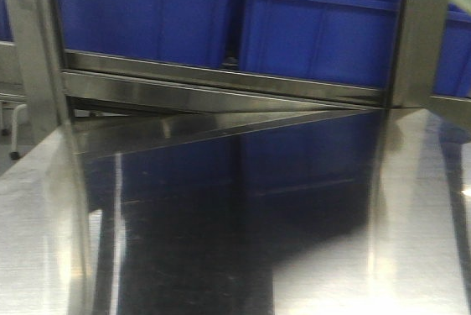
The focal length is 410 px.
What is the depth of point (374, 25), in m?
0.743
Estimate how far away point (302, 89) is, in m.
0.747
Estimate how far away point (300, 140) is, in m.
0.817
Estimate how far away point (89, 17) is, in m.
0.810
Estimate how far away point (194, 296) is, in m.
0.283
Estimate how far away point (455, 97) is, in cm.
78.3
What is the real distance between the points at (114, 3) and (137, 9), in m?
0.046
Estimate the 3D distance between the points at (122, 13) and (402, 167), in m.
0.611
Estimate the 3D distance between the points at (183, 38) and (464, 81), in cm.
55.5
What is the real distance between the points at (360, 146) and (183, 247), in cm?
58.0
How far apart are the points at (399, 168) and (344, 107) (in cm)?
15.3
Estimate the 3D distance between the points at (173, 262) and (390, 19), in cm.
64.3
